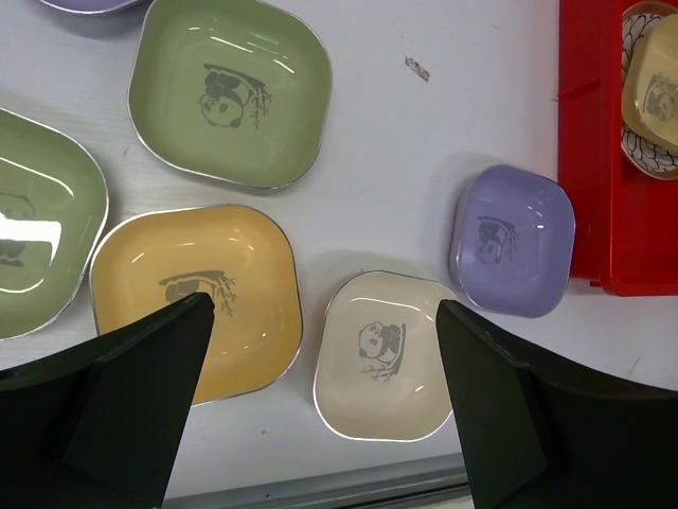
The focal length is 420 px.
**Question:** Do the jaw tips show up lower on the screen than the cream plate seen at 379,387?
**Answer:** no

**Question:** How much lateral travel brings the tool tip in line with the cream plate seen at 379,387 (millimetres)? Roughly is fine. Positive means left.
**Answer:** -44

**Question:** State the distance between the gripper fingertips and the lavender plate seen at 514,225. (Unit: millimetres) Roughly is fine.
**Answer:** 360

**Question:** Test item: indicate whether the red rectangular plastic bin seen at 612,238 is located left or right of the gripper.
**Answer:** right

